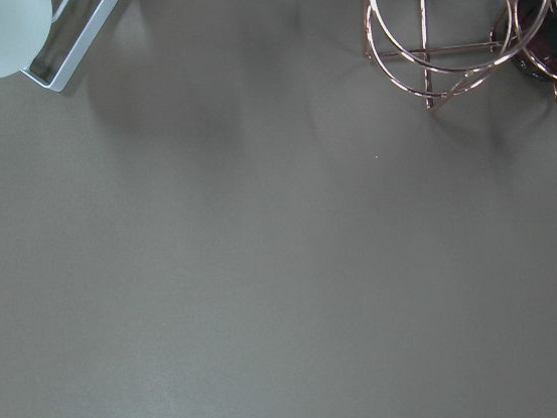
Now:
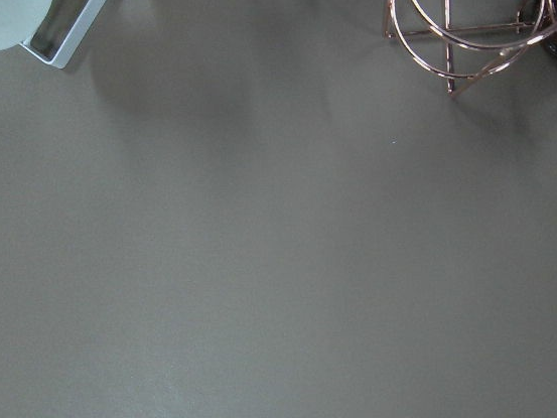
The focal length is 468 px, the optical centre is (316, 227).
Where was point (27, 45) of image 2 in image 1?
[27, 71]
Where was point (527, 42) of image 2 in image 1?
[494, 63]
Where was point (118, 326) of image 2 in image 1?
[114, 338]
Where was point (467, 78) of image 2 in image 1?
[441, 96]
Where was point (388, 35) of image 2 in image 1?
[368, 56]
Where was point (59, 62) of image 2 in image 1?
[57, 86]
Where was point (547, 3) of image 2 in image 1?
[514, 25]
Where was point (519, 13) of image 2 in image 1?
[491, 33]
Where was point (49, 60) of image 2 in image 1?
[48, 84]
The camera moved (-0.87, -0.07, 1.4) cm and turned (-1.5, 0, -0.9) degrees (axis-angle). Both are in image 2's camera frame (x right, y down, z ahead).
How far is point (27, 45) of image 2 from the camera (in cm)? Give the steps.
Same point in image 1: (27, 71)
Lens distortion: small
Corrected for the turn = (27, 71) rotated by (1.5, 0, 0.9) degrees = (27, 53)
Parallax in y = 53 − 45 = 8 px, too small to triangulate
Depth ≈ 31.8 cm
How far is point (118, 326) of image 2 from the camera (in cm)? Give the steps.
Same point in image 1: (114, 338)
Lens distortion: small
Corrected for the turn = (114, 338) rotated by (1.5, 0, 0.9) degrees = (114, 322)
Parallax in x = 114 − 118 = -4 px, too small to triangulate
Depth ≈ 34.4 cm
